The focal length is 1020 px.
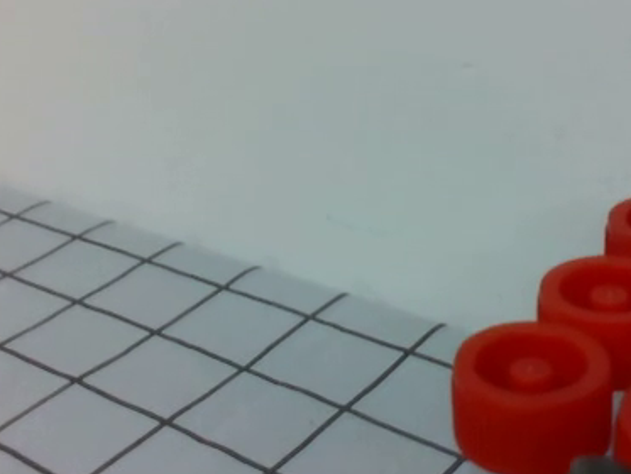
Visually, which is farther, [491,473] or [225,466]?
[225,466]

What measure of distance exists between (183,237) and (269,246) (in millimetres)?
50

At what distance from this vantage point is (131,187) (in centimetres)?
45.8

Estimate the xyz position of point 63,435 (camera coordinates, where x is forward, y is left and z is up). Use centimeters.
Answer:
(35.9, 8.8, -6.9)

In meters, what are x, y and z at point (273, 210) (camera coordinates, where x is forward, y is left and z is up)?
(0.416, 0.017, 0.011)

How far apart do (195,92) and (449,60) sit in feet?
0.378

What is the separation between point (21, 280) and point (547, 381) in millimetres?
328

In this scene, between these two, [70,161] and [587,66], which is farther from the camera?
[70,161]

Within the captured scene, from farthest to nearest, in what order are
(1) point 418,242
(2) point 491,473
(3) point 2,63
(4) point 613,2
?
(3) point 2,63 → (1) point 418,242 → (4) point 613,2 → (2) point 491,473

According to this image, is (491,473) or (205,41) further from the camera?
(205,41)

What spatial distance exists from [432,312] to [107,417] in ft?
0.419

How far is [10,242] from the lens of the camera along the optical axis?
49.3 centimetres

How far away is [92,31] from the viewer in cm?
42.5

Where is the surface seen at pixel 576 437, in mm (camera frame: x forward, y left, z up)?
(174, -44, -34)

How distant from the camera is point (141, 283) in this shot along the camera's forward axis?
0.448m

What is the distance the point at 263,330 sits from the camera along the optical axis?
40.7 centimetres

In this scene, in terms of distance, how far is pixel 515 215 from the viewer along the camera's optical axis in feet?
1.143

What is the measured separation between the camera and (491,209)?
353mm

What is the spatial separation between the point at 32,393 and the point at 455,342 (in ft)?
0.521

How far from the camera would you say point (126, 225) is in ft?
1.574

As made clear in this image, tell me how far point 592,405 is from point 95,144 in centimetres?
32.6

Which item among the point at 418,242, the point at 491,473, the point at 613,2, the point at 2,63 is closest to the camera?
the point at 491,473

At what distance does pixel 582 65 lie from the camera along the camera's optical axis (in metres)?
0.312
